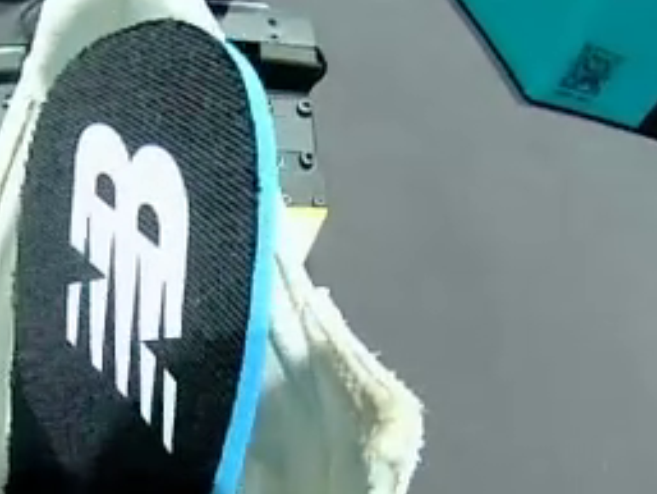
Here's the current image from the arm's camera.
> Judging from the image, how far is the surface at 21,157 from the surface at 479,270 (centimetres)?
20.2
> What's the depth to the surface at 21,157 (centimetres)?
11.2
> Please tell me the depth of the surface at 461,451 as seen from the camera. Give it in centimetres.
20.0
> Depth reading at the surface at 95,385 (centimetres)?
10.1
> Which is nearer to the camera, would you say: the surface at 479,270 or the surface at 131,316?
surface at 131,316
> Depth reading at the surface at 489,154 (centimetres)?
30.3
